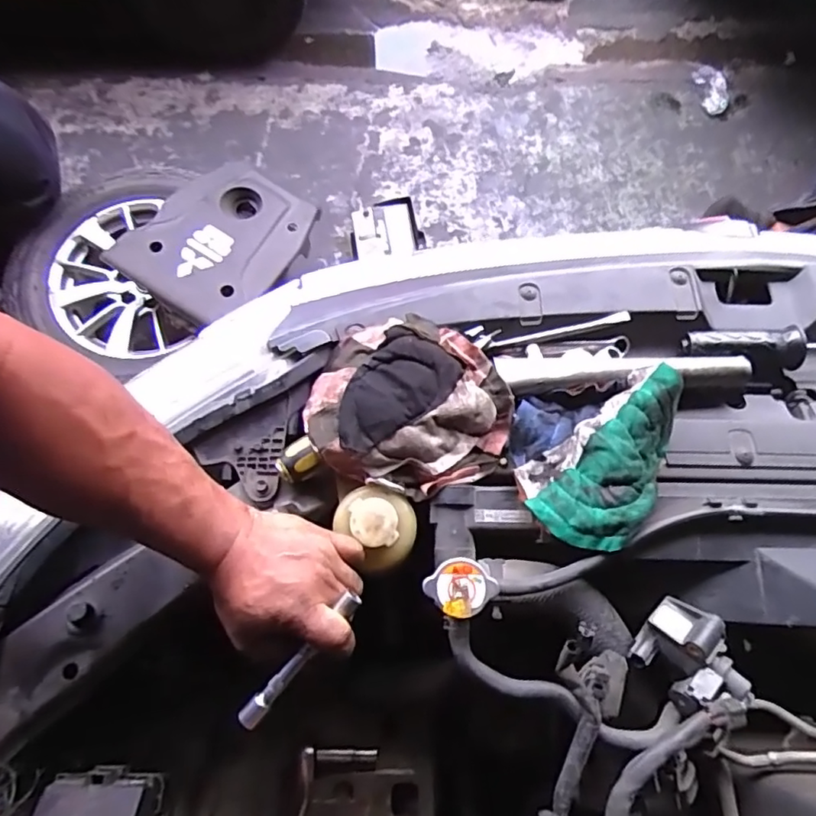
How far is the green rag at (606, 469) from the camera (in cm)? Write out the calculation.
Edges: (675, 369), (555, 538)
True size ≈ 17.9 cm
Size in the image = √((675 − 555)² + (538 − 369)²) = 207 px
Focal length ≈ 560 px
Depth = focal length × true size / size in the image = 560 × 17.9 / 207 = 48.4 cm
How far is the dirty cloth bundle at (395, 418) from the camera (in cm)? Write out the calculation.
Edges: (303, 408), (514, 407)
True size ≈ 19.2 cm
Size in the image = √((514 − 303)² + (408 − 407)²) = 211 px
Depth = focal length × true size / size in the image = 560 × 19.2 / 211 = 51.0 cm
